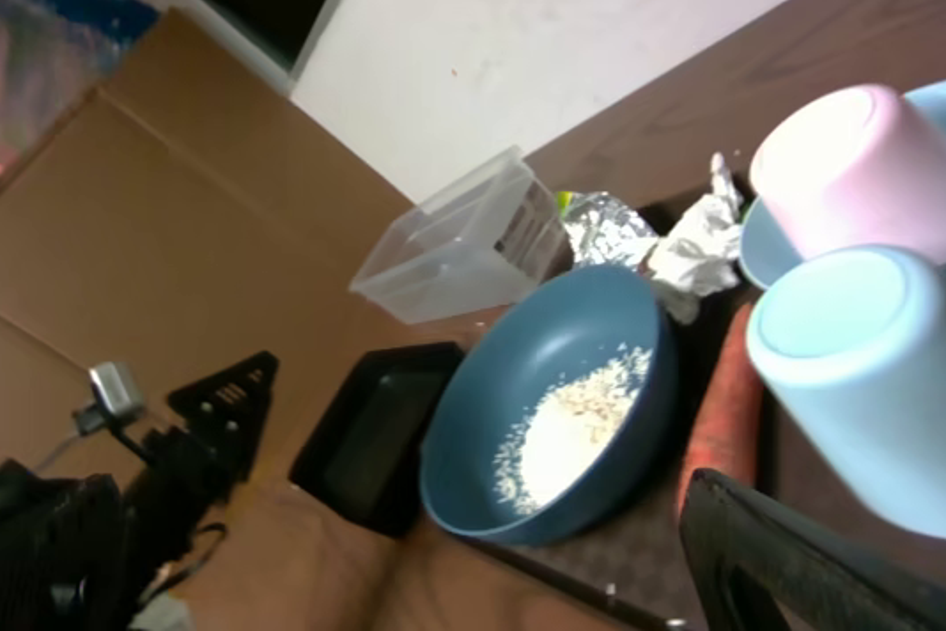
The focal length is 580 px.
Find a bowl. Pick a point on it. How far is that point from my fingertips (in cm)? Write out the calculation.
Where the fingertips would meet: at (388, 520), depth ≈ 9.5 cm
Bowl: at (594, 312), depth ≈ 39.8 cm
Ahead = object depth − fingertip depth = 39.8 − 9.5 = 30.3 cm
Right of the fingertips ≈ 14.2 cm
Down from the fingertips ≈ -3.2 cm
Distance = √(ahead² + right² + down²) = √(30.3² + 14.2² + (-3.2)²) = 33.6 cm
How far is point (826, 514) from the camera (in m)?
0.227
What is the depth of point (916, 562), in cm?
19.7
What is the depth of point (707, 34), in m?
0.583
